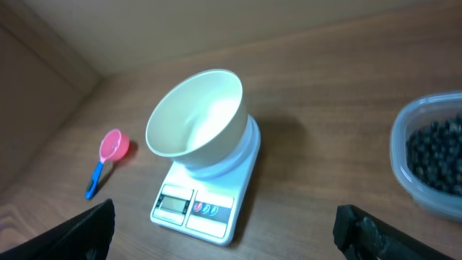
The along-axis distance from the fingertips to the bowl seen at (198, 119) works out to 32 cm.
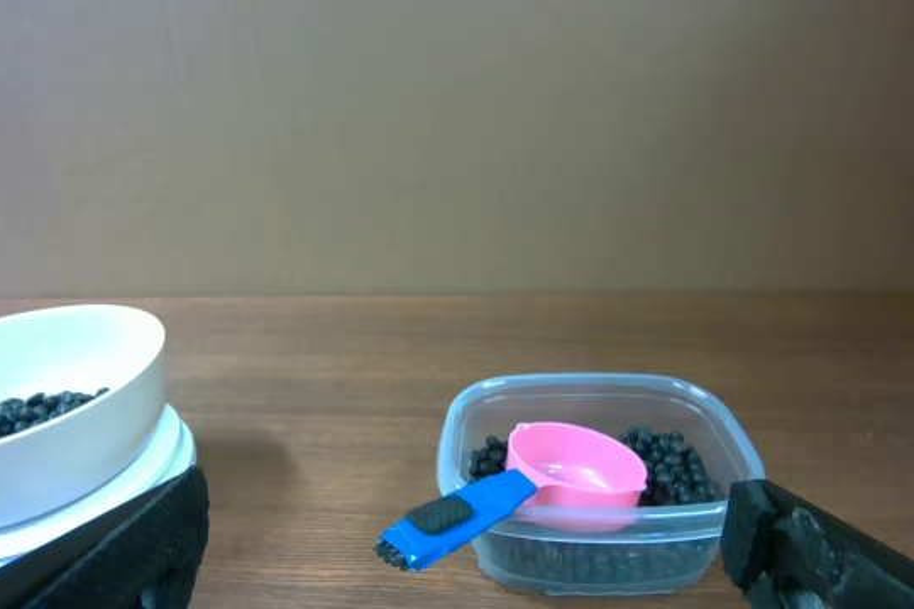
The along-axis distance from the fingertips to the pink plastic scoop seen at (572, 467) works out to 18 cm.
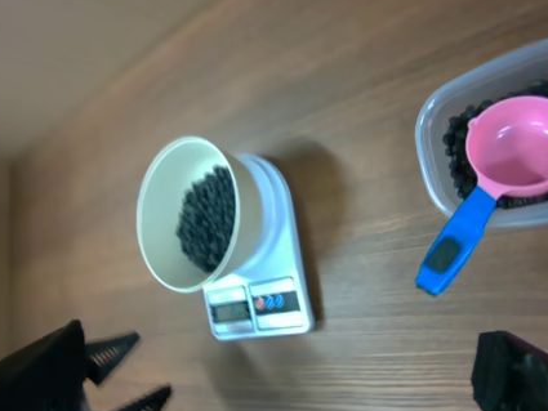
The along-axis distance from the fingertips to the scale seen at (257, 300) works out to 32 cm.
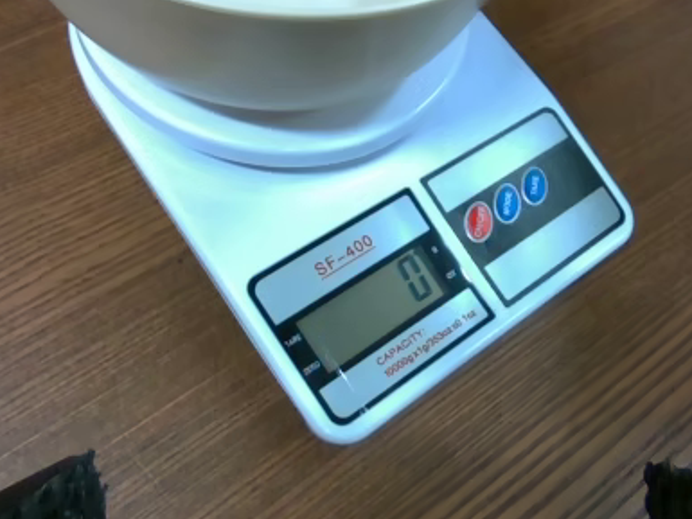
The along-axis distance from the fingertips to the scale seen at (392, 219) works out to 12 cm.
